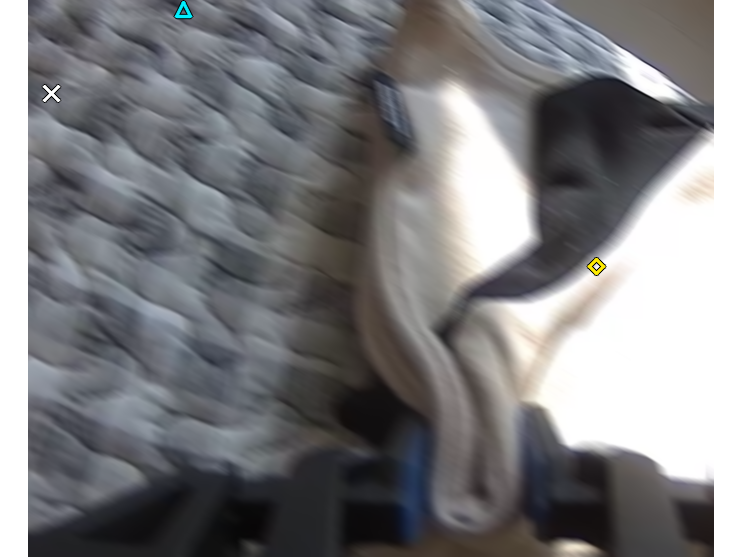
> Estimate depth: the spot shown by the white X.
195 millimeters.
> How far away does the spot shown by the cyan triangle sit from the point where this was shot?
232 millimeters.
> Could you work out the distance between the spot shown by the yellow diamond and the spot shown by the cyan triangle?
182 millimeters.
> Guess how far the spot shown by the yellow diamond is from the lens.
188 millimeters.
